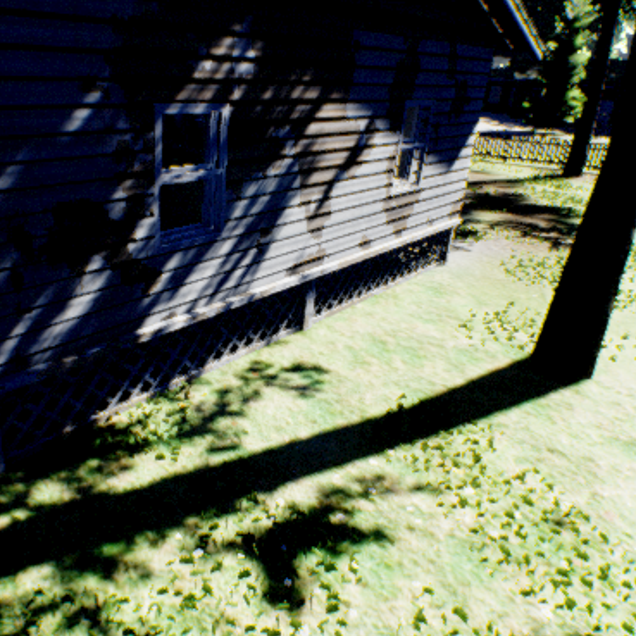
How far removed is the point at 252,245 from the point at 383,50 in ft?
11.8

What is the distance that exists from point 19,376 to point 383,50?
661 centimetres

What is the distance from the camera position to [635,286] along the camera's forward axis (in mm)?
12678

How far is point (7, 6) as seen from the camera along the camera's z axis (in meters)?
3.95

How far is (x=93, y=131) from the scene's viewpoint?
4.89 m

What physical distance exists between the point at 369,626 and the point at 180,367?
3787mm

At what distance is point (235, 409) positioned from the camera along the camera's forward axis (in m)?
6.90

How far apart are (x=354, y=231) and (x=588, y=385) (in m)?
4.13

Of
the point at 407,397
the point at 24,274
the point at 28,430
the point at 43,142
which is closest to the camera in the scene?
the point at 43,142

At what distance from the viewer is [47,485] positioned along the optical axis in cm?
537

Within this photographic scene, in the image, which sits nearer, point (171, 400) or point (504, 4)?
point (171, 400)

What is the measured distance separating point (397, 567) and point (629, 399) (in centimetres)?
496

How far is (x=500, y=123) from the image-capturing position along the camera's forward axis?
47.2 metres

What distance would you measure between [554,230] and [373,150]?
9.67m

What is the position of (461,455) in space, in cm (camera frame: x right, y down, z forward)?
(161, 156, 667)

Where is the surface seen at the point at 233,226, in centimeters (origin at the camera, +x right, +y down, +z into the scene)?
(-109, -117, 684)

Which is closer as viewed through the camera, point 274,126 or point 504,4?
point 274,126

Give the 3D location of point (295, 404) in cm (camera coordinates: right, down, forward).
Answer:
(-32, 109, 716)

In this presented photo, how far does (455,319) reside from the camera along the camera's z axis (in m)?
10.1

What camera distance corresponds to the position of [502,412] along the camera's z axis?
7588 millimetres

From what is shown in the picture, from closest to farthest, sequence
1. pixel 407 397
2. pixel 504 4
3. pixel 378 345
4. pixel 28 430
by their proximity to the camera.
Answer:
pixel 28 430 → pixel 407 397 → pixel 378 345 → pixel 504 4

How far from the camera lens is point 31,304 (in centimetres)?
502

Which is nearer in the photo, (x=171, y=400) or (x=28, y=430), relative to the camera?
(x=28, y=430)
